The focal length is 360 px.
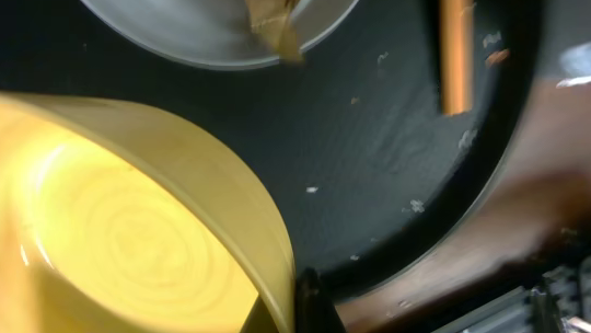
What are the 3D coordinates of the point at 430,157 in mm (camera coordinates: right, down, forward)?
(100, -7, 262)

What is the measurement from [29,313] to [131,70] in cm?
13.1

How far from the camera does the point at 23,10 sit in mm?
181

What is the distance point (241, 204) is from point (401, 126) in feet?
0.627

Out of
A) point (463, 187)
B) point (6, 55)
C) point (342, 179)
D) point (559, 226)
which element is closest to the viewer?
point (6, 55)

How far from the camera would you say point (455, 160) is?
268 millimetres

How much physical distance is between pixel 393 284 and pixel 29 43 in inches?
11.13

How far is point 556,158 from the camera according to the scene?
298 mm

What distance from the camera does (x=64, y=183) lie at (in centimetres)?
11.7

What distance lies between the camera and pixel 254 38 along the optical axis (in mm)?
208

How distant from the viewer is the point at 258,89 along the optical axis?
8.67 inches

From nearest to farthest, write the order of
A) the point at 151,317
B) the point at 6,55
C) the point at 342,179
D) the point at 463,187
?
1. the point at 151,317
2. the point at 6,55
3. the point at 342,179
4. the point at 463,187

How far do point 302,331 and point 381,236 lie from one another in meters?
0.210

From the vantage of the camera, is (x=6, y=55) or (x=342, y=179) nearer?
(x=6, y=55)

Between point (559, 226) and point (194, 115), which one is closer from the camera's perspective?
point (194, 115)

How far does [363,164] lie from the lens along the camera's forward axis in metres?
0.249

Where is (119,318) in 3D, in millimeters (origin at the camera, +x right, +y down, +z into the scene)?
(-65, 56, 131)

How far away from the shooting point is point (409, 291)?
0.929ft

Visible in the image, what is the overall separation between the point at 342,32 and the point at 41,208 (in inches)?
7.37

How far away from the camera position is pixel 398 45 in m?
0.239

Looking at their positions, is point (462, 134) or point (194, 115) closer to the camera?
point (194, 115)

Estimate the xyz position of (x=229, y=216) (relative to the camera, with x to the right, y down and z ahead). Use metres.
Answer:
(-0.014, 0.010, 0.075)

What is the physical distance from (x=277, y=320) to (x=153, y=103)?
0.570 ft
